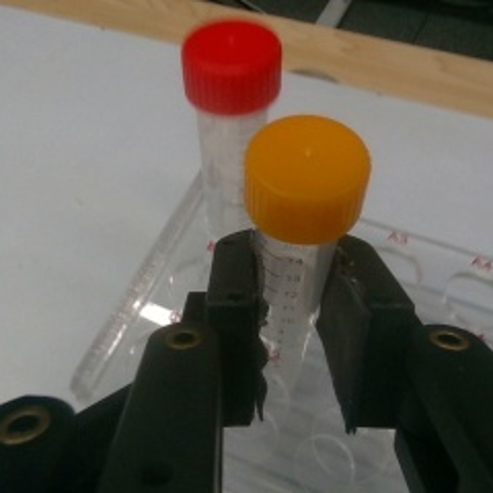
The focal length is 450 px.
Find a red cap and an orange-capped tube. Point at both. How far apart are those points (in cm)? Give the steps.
Red cap: pixel (233, 50), depth ≈ 8.7 cm
Orange-capped tube: pixel (309, 159), depth ≈ 5.9 cm
Difference across the image ≈ 2.9 cm
Depth difference = 8.7 − 5.9 = 2.8 cm
Distance = √(difference across the image² + depth difference²) = √(2.9² + 2.8²) = 4.0 cm
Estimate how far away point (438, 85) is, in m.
0.318
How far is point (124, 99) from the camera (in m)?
0.273
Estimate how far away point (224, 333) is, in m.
0.076
